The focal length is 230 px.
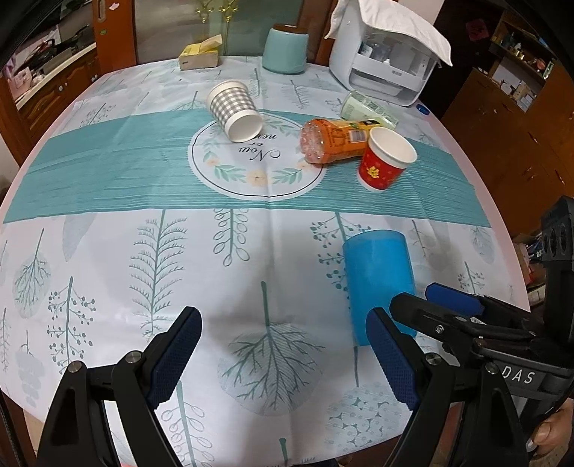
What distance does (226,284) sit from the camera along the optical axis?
20.9cm

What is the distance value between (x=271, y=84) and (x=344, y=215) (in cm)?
36.4

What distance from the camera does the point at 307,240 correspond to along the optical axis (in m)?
0.251

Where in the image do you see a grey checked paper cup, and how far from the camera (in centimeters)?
[235, 110], 27.2 centimeters

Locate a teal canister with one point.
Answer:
(284,49)

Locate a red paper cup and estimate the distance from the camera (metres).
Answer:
(386, 158), 0.255 metres

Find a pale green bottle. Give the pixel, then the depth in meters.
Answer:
[369,110], 0.354 meters

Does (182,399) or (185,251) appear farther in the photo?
(185,251)

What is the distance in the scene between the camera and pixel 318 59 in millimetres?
600

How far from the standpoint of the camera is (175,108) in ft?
1.124

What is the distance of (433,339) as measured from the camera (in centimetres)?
21.6

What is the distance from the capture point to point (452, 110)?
5.024ft

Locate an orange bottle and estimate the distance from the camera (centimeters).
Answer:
(332, 140), 27.2 centimeters

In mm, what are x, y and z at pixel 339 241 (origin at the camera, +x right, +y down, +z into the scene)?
(59, 9, 259)

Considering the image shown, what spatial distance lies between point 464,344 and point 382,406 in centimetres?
15.6

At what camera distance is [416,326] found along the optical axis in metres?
0.112

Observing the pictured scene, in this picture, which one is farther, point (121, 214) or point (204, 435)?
point (121, 214)

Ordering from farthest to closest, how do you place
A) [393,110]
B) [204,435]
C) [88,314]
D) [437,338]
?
[393,110]
[88,314]
[204,435]
[437,338]

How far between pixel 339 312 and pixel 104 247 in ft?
0.866

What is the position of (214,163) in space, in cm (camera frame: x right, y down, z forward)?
(-9.4, -9.3, 28.5)

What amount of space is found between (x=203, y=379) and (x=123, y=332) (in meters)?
0.089

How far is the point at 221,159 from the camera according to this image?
0.952ft

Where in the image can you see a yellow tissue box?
(199, 53)
